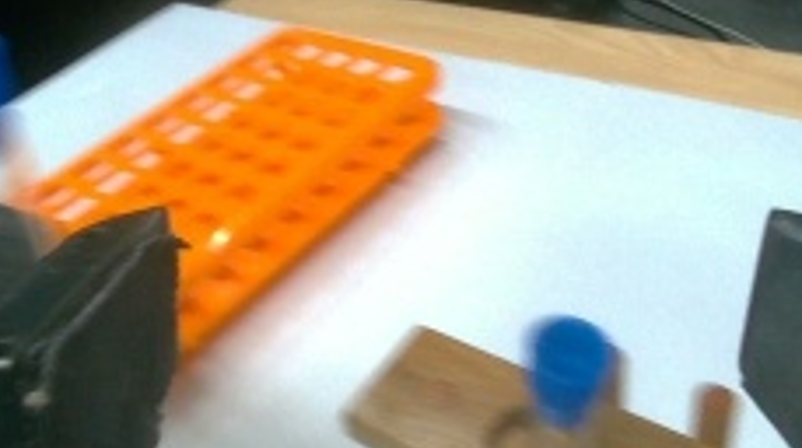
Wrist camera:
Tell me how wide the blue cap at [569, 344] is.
0.6 inches
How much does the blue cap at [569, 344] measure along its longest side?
0.8 inches
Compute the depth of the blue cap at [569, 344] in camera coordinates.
5.8 inches
